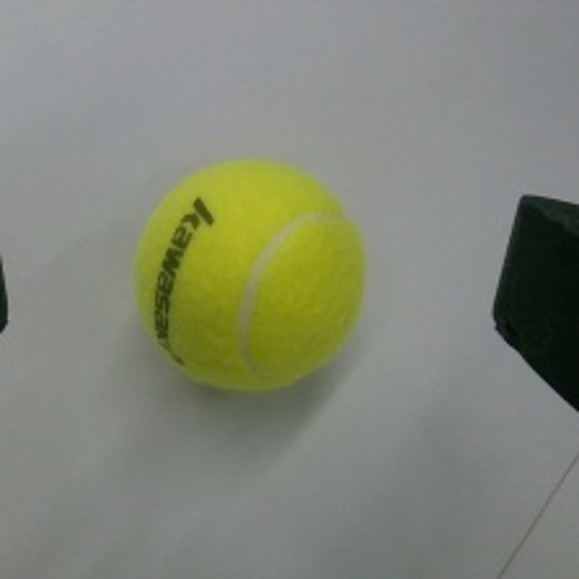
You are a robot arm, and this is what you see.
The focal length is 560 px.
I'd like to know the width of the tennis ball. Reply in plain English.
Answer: Around 2.4 inches across.
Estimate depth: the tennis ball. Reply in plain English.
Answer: 5.3 inches or so.
